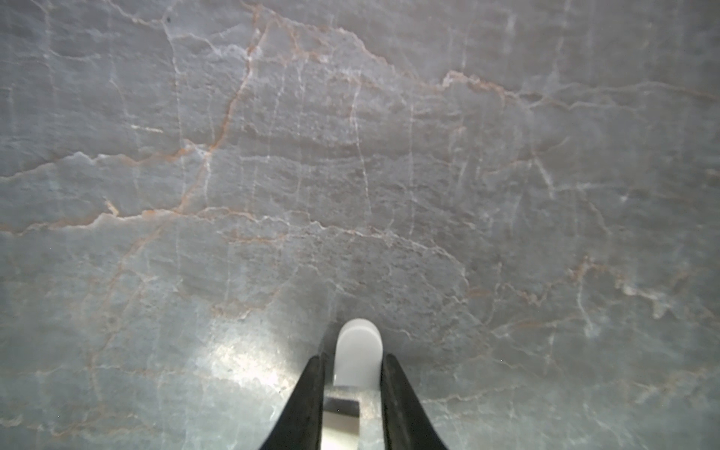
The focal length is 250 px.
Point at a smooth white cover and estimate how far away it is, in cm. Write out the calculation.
Location: (357, 342)
Edge pixels: (335, 350), (382, 356)
Size in the image = √((382 - 335)² + (356 - 350)²) = 47 px
Actual size ≈ 1.7 cm
Depth = focal length × actual size / size in the image = 250 × 1.7 / 47 = 9.0 cm
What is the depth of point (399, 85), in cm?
8.7
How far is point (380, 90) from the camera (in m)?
0.088
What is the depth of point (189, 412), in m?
0.100
